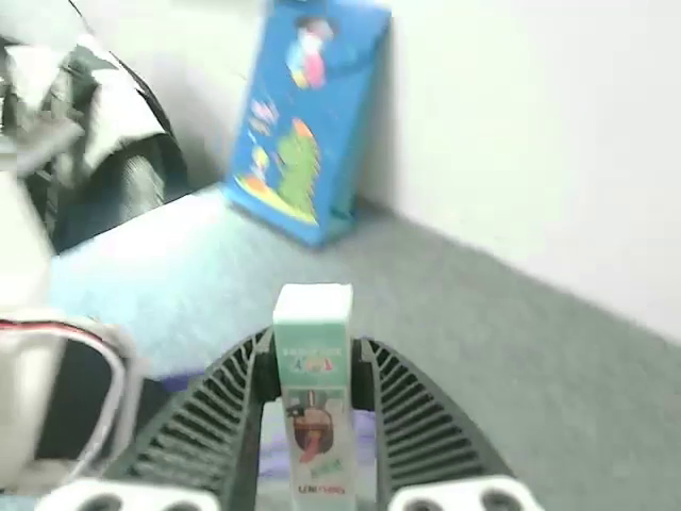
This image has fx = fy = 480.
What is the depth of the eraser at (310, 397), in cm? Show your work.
Actual span ≈ 1.7 cm
Endpoints: (282, 398), (349, 397)
Span in the image = √((349 − 282)² + (398 − 397)²) = 67 px
Depth = focal length × actual span ÷ span in the image = 480 × 1.7 ÷ 67 = 12.2 cm
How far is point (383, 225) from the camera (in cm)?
60.7
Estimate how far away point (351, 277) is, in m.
0.529
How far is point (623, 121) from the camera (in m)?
0.401
